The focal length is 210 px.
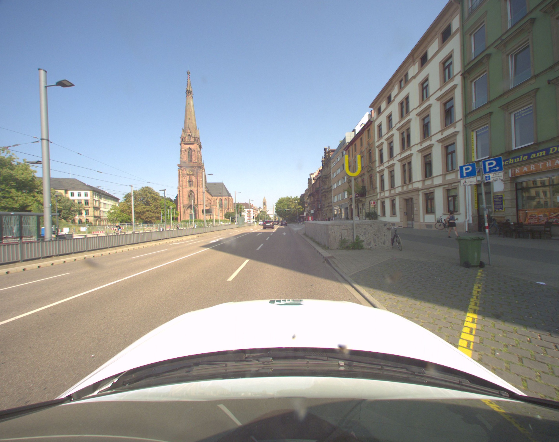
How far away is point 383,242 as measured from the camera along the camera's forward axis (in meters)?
10.2

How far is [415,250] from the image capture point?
9.95m

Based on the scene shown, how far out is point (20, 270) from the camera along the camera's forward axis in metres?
8.27

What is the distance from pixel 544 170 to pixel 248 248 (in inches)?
619

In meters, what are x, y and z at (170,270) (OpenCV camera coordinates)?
(-3.62, 1.60, 6.68)

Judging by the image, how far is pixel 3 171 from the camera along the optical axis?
150 feet

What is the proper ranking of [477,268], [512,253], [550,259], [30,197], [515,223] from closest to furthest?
[477,268] < [550,259] < [512,253] < [515,223] < [30,197]

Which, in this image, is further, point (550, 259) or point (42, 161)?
point (42, 161)

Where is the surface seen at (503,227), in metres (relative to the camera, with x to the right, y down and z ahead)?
(12.22, 0.43, 11.61)

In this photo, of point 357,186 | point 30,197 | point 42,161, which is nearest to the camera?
point 42,161

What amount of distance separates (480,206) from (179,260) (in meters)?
19.0

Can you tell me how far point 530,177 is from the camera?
1150 cm

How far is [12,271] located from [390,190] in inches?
1185

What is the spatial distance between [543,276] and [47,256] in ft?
59.3

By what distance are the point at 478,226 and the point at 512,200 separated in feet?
9.17

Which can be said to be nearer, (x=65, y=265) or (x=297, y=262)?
(x=297, y=262)

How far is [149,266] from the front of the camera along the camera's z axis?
7462 millimetres

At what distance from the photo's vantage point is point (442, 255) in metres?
8.40

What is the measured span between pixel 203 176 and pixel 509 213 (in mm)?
30940

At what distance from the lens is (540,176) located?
36.1 ft

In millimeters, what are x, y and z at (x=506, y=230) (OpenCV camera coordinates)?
(12270, 580, 11507)

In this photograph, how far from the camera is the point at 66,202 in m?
76.9

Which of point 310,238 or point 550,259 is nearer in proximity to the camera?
point 550,259
